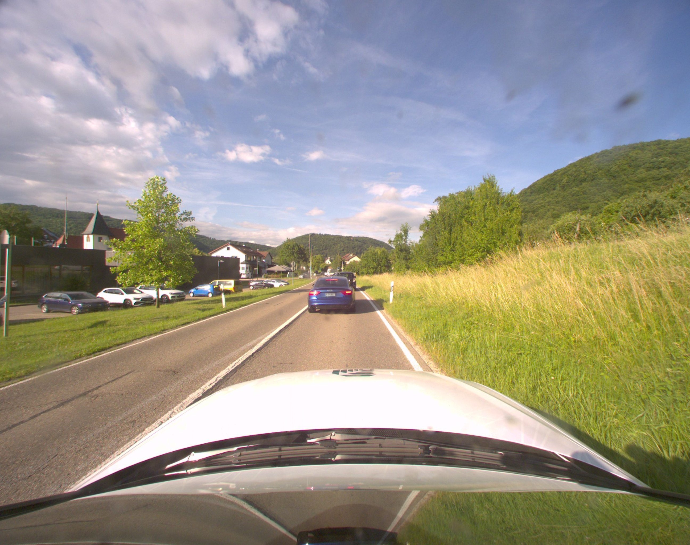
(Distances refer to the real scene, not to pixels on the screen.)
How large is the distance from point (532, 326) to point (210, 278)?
167 ft

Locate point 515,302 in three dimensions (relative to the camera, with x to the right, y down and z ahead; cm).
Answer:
(408, 78, 637)

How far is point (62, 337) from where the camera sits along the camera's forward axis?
7.54 meters

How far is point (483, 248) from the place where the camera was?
1251 centimetres

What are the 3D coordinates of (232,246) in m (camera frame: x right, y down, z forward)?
(-35.31, -7.41, 77.64)

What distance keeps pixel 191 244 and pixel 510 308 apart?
1911 cm

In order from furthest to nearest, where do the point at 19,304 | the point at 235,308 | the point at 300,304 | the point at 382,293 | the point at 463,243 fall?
the point at 19,304, the point at 382,293, the point at 463,243, the point at 300,304, the point at 235,308

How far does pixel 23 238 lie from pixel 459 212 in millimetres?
77638

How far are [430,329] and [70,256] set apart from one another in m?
37.6

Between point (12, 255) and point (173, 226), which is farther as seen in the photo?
point (12, 255)

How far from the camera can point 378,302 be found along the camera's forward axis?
493 inches

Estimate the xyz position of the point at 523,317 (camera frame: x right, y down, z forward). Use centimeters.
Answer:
(357, 94, 531)

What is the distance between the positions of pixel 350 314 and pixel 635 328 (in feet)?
22.9

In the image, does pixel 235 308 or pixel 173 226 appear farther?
pixel 173 226

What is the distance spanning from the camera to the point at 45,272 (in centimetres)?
2553

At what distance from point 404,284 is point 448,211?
24.0ft

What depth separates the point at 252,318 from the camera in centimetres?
879

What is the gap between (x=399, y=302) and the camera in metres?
10.0

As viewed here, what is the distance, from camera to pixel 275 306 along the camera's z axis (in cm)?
1174

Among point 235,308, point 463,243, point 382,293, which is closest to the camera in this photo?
point 235,308

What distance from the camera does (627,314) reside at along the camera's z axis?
4.13 meters

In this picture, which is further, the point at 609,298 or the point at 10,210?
the point at 10,210

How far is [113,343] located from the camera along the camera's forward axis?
578 cm
